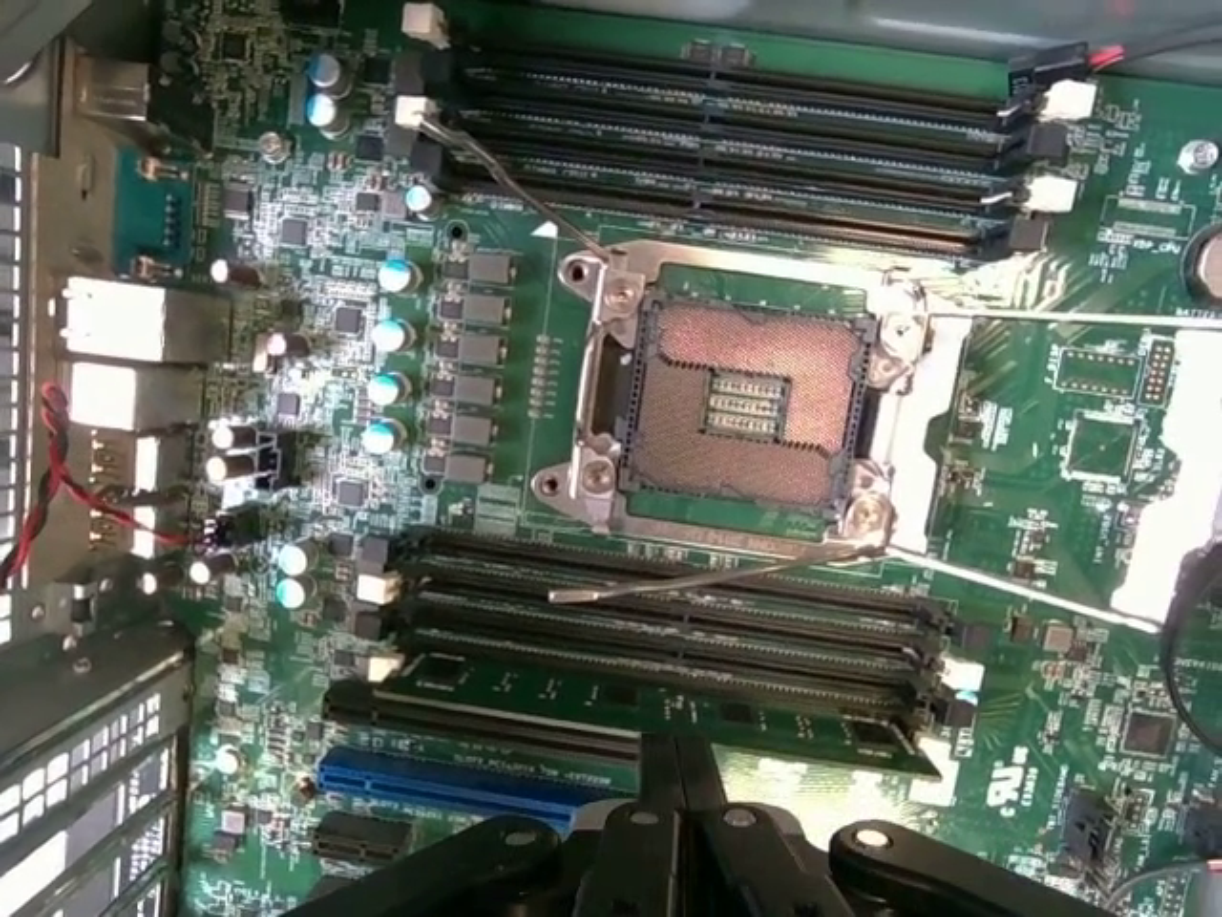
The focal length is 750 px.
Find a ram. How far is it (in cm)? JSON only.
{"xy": [650, 705], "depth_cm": 19.2}
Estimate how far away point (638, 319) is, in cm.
19.1
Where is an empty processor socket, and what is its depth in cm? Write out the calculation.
Position in the image: (736, 392)
Endpoints: (634, 390), (856, 418)
Span in pixels = sqrt((856 - 634)**2 + (418 - 390)**2) = 224 px
Actual span ~ 5.7 cm
Distance from the camera = focal length * actual span / span in pixels = 750 * 5.7 / 224 = 19.1 cm
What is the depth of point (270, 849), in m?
0.220
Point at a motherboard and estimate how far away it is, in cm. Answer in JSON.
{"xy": [289, 383], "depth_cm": 20.2}
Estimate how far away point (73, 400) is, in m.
0.176
